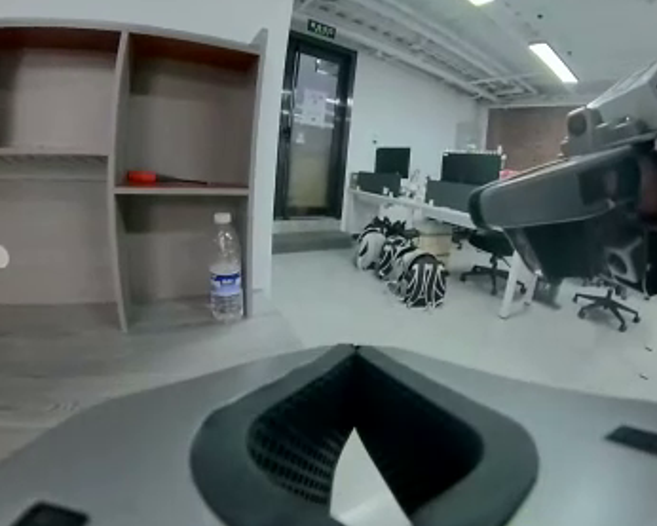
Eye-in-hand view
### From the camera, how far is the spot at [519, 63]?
302.5 cm.

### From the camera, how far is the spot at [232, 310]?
58.6 cm.

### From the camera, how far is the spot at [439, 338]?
193.5 cm.

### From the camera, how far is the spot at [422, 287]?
227.8 cm.

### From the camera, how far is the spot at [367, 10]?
252.1 cm.

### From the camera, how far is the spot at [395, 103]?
382.6 cm.

